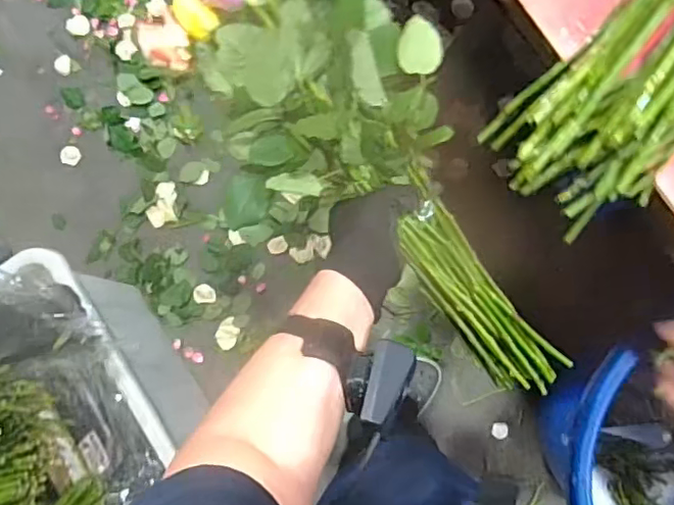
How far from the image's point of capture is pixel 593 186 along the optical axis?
495mm

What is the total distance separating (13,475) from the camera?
0.711 m

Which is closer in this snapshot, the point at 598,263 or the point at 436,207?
the point at 436,207

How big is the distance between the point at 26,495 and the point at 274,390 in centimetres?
52.7

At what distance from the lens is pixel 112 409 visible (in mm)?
932

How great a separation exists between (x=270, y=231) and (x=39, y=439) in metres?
0.698

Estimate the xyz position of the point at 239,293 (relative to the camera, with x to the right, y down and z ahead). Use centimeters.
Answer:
(-22.8, 9.8, 136.7)

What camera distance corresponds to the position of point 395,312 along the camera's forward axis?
128.8 centimetres

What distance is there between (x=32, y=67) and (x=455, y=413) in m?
1.345

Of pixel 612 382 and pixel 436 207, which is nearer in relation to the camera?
pixel 436 207

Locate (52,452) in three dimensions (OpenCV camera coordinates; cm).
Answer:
(-40.1, 28.3, 81.1)

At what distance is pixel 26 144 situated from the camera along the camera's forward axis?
147.7 cm

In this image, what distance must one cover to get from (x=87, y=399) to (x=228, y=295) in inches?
20.50

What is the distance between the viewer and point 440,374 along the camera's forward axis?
4.153 feet

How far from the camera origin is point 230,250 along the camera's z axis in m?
1.375

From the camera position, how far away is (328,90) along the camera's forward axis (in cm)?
52.3

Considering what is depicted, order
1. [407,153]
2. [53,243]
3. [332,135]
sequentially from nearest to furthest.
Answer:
[332,135]
[407,153]
[53,243]

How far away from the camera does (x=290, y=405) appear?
377 millimetres

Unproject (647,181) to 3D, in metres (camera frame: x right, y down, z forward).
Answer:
(0.267, -0.060, 0.513)

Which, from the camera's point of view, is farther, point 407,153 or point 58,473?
point 58,473

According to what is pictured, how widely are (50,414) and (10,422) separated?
0.057 metres

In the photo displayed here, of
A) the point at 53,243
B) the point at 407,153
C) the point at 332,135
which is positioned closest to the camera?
the point at 332,135

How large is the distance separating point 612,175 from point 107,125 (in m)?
1.285
